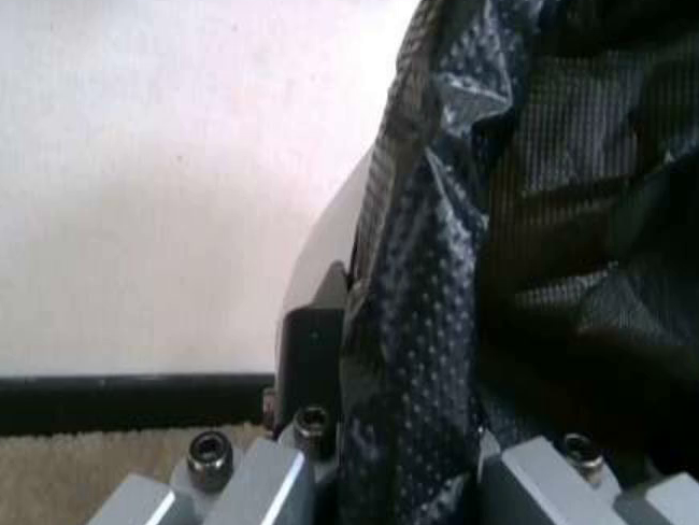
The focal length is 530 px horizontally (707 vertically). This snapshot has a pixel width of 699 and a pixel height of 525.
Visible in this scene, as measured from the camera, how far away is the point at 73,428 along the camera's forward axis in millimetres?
469

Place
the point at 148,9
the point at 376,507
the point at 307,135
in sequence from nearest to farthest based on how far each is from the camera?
the point at 376,507, the point at 148,9, the point at 307,135

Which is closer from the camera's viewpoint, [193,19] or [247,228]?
[193,19]

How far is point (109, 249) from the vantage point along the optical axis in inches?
15.94

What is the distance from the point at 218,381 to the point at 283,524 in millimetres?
460

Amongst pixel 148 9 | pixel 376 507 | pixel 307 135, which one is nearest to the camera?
pixel 376 507

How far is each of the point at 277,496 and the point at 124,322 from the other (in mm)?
408

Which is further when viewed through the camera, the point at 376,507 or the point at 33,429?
the point at 33,429

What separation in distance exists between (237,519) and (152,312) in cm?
40.5

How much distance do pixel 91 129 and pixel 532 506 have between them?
0.359m

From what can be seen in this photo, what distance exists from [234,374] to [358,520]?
1.494ft

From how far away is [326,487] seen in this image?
0.097 m

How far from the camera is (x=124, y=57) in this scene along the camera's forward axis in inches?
13.52

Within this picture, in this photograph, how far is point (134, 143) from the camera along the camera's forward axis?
14.73 inches

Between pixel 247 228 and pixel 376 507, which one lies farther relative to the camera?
pixel 247 228

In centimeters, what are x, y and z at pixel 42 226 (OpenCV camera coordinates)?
(-22.9, -2.0, 37.5)

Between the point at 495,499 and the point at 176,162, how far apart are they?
13.88 inches

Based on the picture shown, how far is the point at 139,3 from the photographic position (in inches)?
13.07

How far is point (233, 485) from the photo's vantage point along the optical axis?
83 mm

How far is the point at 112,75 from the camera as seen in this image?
345mm

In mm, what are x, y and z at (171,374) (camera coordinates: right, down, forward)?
(-172, 82, 494)

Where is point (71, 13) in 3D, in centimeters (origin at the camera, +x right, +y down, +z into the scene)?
(-17.4, -11.7, 31.8)

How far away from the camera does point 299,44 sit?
0.388 meters
